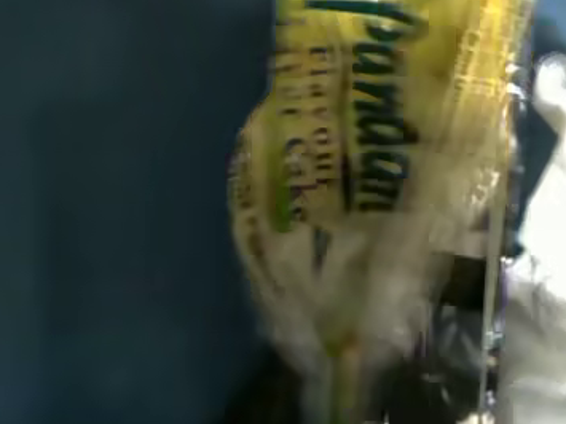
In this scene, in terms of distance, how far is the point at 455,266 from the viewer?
0.081 meters

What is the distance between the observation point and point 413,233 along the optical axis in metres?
0.079

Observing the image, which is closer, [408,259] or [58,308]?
[408,259]

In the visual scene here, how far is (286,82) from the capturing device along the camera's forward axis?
83 mm

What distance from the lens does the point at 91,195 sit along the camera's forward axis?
0.326 ft

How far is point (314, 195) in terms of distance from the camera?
0.273 feet

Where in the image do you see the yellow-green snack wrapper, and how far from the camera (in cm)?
(375, 169), 8.1 cm

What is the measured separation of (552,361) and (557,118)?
0.145 feet

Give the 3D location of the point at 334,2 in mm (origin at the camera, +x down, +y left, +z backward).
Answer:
(-34, -8, -82)

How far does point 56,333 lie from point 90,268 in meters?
0.013

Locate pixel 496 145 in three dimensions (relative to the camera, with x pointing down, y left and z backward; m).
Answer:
(-0.010, -0.034, -0.078)

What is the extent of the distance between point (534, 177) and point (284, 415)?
0.061 metres

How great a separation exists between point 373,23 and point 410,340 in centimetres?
5.0

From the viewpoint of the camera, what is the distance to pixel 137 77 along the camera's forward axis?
0.096m

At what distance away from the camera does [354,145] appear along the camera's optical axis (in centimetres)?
8.2

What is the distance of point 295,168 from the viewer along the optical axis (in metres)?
0.084

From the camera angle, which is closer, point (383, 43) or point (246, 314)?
point (383, 43)
